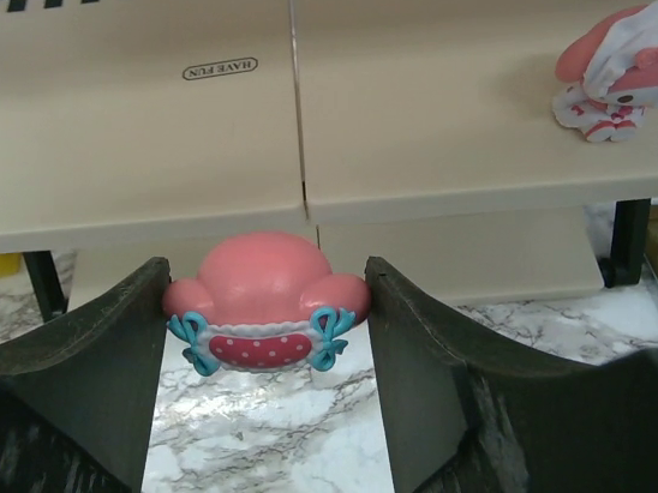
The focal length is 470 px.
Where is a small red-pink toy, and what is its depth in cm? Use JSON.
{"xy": [616, 66], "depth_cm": 17.4}
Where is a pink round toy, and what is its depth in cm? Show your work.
Position in the image: (267, 306)
Opposite edges: (163, 308), (368, 297)
Apparent span = sqrt((368 - 163)^2 + (308 - 297)^2) = 205 px
Real span ≈ 5.8 cm
Distance from the camera = focal length * real span / apparent span = 470 * 5.8 / 205 = 13.3 cm
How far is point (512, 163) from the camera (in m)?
0.212
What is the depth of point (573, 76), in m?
0.190
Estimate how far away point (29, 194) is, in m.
0.234
